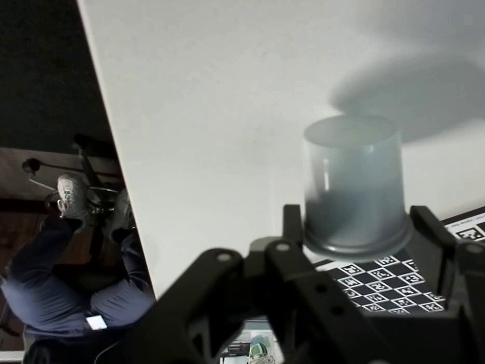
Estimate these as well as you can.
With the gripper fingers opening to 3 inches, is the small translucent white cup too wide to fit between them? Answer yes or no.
No
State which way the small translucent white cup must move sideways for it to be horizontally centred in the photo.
Left
